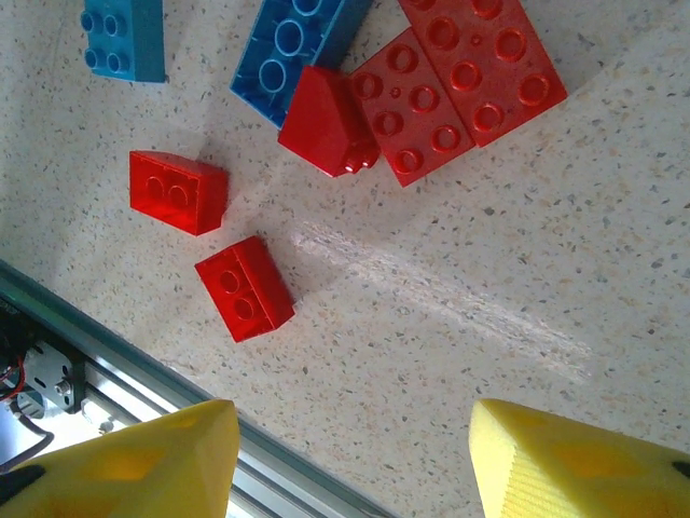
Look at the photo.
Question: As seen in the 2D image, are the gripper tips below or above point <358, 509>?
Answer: Above

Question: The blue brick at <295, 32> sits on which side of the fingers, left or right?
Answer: Left

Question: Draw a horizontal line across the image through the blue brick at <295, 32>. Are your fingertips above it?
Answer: No

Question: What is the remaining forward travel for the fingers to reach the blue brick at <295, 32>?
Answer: Around 12.2 cm

